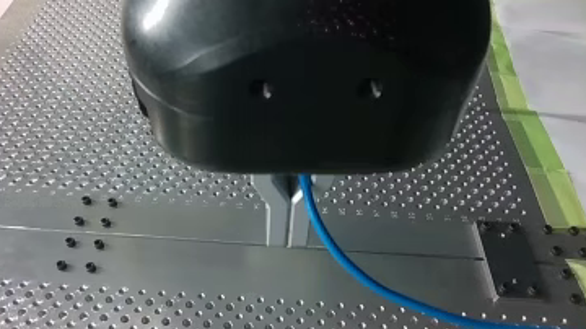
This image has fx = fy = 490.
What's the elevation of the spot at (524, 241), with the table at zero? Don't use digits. Zero centimetres.
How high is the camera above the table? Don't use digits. Forty-four centimetres.
